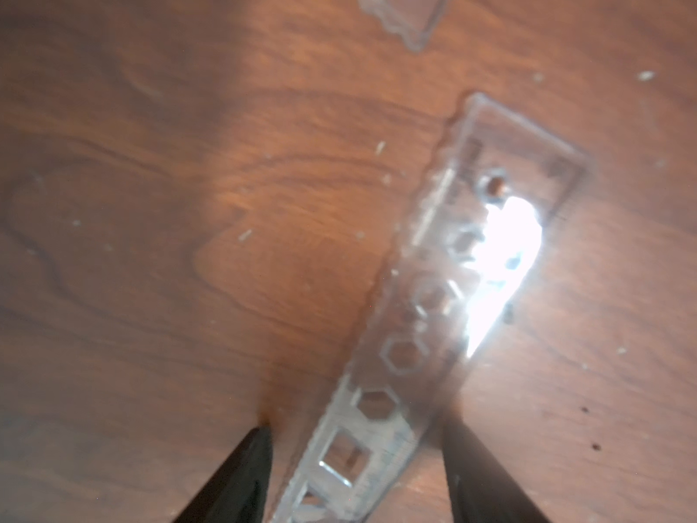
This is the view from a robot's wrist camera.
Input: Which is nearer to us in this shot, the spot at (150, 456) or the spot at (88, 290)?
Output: the spot at (88, 290)
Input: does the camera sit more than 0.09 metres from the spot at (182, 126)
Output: nope
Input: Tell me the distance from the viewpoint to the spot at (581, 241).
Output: ~0.068 metres
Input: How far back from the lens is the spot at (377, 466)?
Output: ~0.102 metres
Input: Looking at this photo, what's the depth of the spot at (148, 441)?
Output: ~0.105 metres
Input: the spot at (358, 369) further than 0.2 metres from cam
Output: nope
